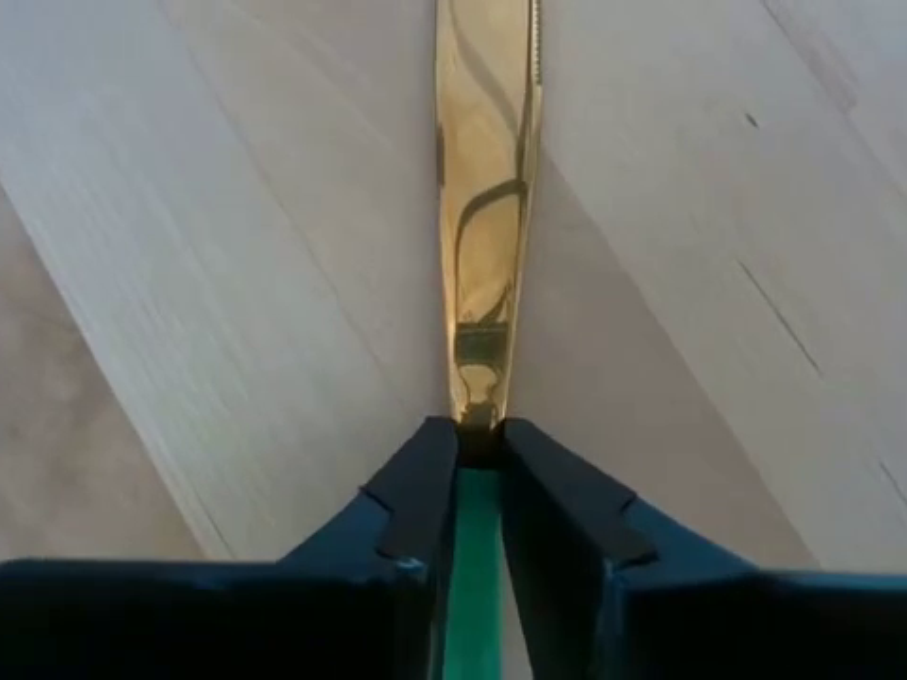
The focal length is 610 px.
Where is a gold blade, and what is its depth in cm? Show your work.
Position in the image: (486, 38)
Edge pixels: (441, 215), (528, 215)
Span in the image = 528 - 441 = 87 px
Real span ≈ 1.3 cm
Depth = focal length × real span / span in the image = 610 × 1.3 / 87 = 9.1 cm
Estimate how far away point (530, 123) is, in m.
0.090
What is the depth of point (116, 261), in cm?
9.6
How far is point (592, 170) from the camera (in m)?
0.089
